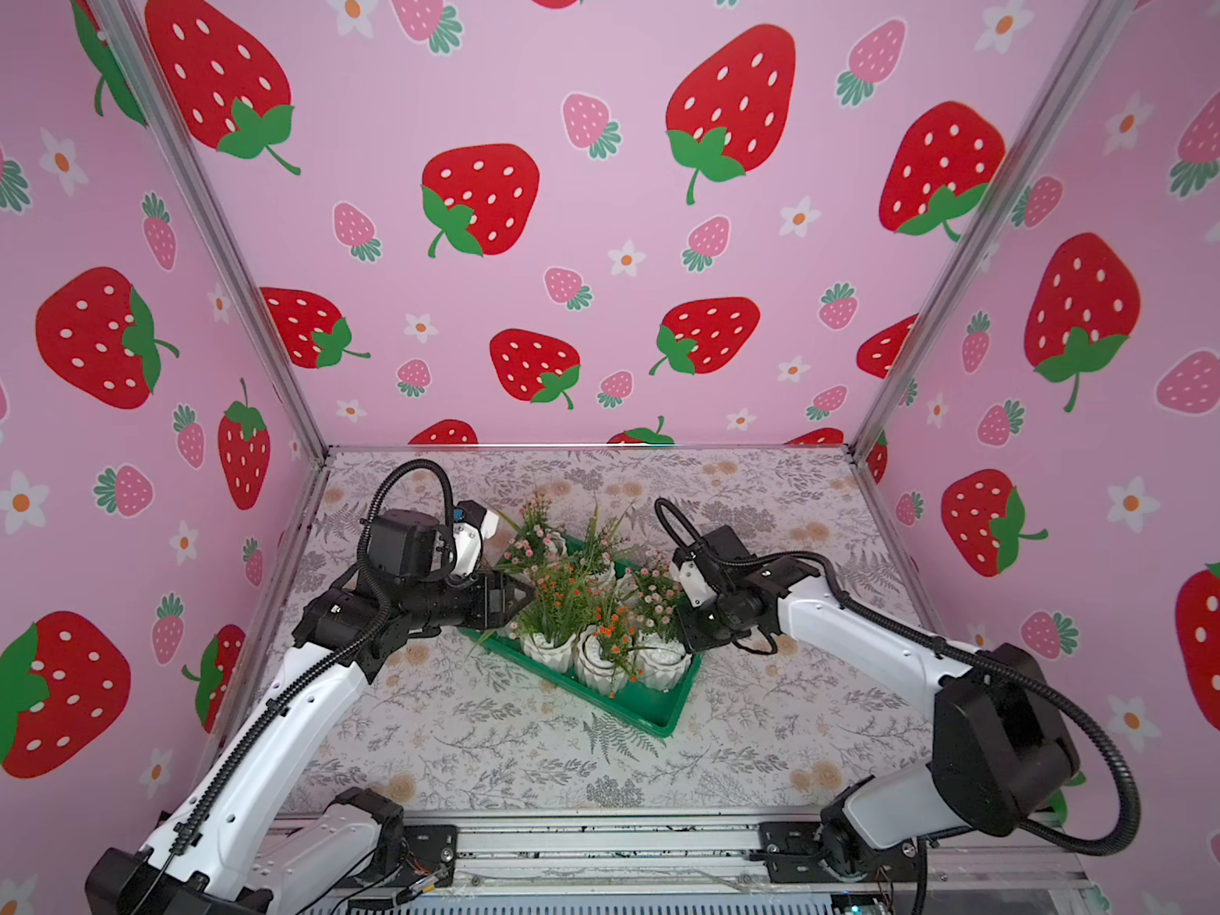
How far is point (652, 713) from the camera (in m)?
0.824
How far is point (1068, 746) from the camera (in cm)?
45.3
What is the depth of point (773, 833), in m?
0.766
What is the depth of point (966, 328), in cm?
95.6
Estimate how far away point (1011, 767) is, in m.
0.434
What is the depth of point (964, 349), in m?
0.960
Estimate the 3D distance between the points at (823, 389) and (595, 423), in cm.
47.4
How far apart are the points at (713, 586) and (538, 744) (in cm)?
36.6
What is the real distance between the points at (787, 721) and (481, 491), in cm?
69.2
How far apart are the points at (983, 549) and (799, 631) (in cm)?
54.3
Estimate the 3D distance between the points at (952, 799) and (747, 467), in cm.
81.0
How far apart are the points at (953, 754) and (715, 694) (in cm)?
46.5
